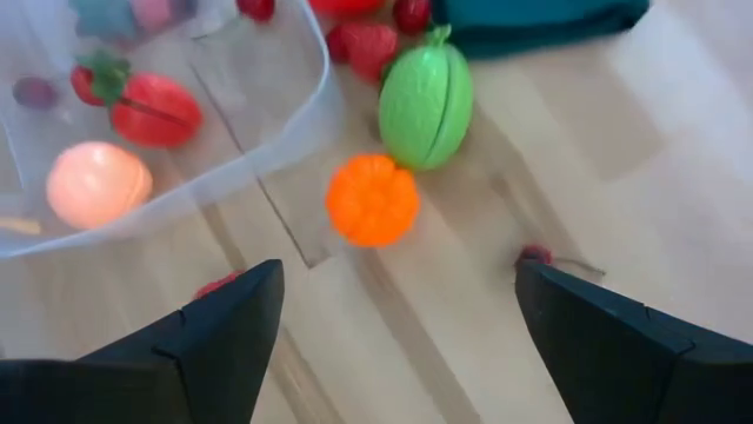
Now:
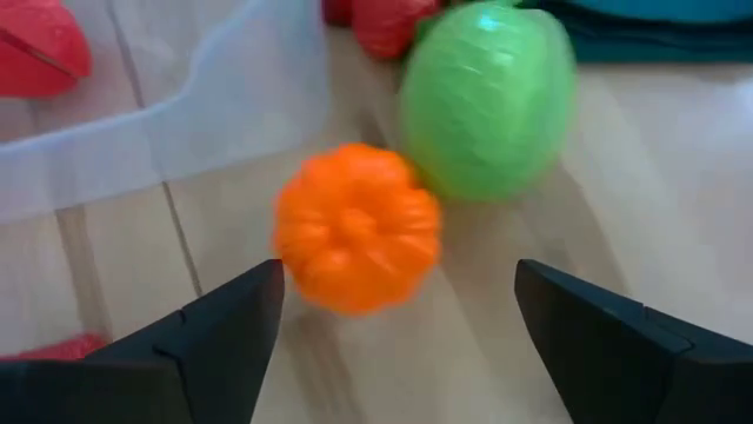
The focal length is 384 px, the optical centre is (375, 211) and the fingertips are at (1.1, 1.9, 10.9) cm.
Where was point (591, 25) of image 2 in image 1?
[494, 33]
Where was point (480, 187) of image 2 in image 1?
[433, 161]
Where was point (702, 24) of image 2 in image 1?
[566, 22]
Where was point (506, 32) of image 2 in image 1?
[430, 65]
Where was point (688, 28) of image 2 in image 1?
[558, 25]
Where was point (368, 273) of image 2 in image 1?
[386, 224]
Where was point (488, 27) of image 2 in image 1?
[421, 64]
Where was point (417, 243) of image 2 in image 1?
[407, 200]
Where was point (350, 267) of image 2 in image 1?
[375, 223]
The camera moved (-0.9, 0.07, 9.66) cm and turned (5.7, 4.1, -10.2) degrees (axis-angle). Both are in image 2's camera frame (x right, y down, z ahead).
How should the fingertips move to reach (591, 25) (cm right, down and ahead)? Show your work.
Match in image 1: (494, 33)
Lens distortion: small
Corrected for the turn = (494, 33) rotated by (-5.7, -4.1, 10.2) degrees = (485, 100)
Disparity in x = 485 − 591 = -106 px
Pixels from centre = 485 − 375 = 110 px
Depth = (focal length × move right − pixels from centre × move ahead) ÷ disparity = (384 × (-0.9) − 110 × 9.66) ÷ (-106) = (-345.6 − 1062.6) ÷ (-106) = -1408.2 ÷ (-106) = 13.3 cm
Right of the camera = (x − centre x) × depth ÷ focal length = (591 − 375) × 13.3 ÷ 384 = 7.5 cm
Down from the camera = (y − centre y) × depth ÷ focal length = (25 − 211) × 13.3 ÷ 384 = -6.4 cm
From the fingertips = (right, down, depth) − fingertips = (7.5, -6.4, 13.3) − (1.1, 1.9, 10.9) = (6.4, -8.3, 2.4) cm
Would the fingertips close on that exact spot? no
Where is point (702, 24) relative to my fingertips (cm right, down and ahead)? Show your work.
Match in image 1: (566, 22)
Lens distortion: small
Corrected for the turn = (566, 22) rotated by (-5.7, -4.1, 10.2) degrees = (551, 104)
Disparity in x = 551 − 702 = -151 px
Pixels from centre = 551 − 375 = 176 px
Depth = (focal length × move right − pixels from centre × move ahead) ÷ disparity = (384 × (-0.9) − 176 × 9.66) ÷ (-151) = (-345.6 − 1700.16) ÷ (-151) = -2045.76 ÷ (-151) = 13.5 cm
Right of the camera = (x − centre x) × depth ÷ focal length = (702 − 375) × 13.5 ÷ 384 = 11.5 cm
Down from the camera = (y − centre y) × depth ÷ focal length = (24 − 211) × 13.5 ÷ 384 = -6.6 cm
From the fingertips = (right, down, depth) − fingertips = (11.5, -6.6, 13.5) − (1.1, 1.9, 10.9) = (10.4, -8.5, 2.6) cm
Would the fingertips close on that exact spot? no
